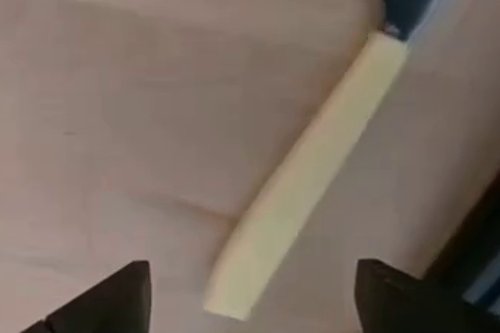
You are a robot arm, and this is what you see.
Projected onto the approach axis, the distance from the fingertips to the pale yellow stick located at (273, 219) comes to 0.064 m.
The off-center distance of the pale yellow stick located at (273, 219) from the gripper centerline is 0.014 m right.
